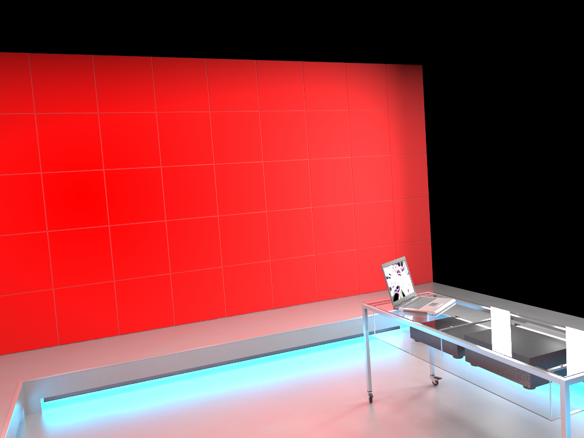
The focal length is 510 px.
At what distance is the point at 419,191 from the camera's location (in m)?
5.79

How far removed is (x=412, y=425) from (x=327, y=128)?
10.4ft

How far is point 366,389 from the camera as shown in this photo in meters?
3.64

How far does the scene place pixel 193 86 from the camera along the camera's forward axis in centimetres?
476

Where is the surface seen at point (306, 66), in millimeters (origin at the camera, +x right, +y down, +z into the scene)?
(149, -1566, 5193)

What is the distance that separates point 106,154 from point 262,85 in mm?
1635

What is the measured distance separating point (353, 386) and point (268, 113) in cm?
274

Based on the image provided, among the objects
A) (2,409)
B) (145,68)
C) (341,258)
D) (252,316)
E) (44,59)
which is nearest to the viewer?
(2,409)

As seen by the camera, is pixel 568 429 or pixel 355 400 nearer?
pixel 568 429

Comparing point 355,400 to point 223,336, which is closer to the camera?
point 355,400

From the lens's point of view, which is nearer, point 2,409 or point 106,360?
point 2,409

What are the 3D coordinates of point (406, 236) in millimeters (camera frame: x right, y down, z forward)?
(1307, 204, 5752)

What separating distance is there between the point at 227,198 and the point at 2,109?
2.04m

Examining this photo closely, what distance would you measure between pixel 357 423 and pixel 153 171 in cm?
283

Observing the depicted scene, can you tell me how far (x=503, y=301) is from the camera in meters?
4.82

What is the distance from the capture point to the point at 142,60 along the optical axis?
15.0ft

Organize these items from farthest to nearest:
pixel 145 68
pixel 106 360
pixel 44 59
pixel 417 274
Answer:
pixel 417 274
pixel 145 68
pixel 44 59
pixel 106 360

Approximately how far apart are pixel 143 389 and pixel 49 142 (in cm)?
221

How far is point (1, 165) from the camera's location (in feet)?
13.7

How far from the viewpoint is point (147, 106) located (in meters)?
4.60

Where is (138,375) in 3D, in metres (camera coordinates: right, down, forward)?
(-1.18, 1.20, 3.89)

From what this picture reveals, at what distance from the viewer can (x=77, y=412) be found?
3.59 meters

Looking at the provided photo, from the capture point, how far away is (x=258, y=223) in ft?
16.6
